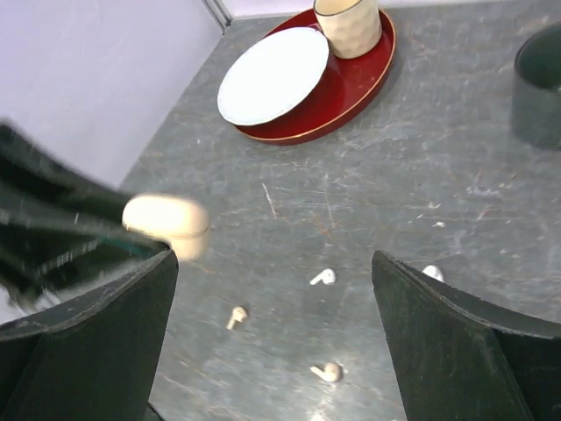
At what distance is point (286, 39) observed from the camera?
59.4cm

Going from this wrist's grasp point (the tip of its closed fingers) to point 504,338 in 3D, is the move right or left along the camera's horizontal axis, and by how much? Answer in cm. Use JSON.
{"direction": "right", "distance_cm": 4.4}

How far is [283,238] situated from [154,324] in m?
0.342

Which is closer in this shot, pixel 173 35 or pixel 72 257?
pixel 72 257

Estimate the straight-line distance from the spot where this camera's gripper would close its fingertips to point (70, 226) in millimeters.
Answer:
128

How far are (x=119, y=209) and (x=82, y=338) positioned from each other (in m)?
0.160

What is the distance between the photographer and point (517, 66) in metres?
0.322

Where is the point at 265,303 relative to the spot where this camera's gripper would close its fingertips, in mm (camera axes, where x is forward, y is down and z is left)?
(278, 95, 15)

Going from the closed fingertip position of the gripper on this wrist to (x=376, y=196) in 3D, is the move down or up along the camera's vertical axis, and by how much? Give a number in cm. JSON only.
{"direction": "up", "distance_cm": 3.9}

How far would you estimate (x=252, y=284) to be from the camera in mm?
448

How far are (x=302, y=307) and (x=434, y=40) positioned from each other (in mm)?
423

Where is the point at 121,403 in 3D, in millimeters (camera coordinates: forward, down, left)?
(96, 54, 45)

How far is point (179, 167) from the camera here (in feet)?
2.096

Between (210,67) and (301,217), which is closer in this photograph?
(301,217)

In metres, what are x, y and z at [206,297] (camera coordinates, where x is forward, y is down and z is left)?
(0.473, 0.120, 0.100)

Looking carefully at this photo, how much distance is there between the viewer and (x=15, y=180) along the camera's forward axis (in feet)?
0.691

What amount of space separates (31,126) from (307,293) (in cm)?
59.4

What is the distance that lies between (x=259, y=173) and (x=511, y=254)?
0.345 meters

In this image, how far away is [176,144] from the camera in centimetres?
67.7

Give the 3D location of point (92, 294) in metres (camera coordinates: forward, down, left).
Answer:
(0.097, 0.024, 0.053)

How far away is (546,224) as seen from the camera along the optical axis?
12.86 inches

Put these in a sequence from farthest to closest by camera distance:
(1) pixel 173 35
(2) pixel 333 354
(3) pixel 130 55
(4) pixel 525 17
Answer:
(1) pixel 173 35 → (3) pixel 130 55 → (4) pixel 525 17 → (2) pixel 333 354

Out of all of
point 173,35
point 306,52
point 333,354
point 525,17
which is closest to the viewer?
point 333,354

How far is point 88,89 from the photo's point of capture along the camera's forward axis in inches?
26.80

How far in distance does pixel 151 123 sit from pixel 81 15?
240 millimetres

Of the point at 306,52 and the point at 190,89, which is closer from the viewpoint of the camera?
the point at 306,52

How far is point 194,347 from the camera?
44.6 cm
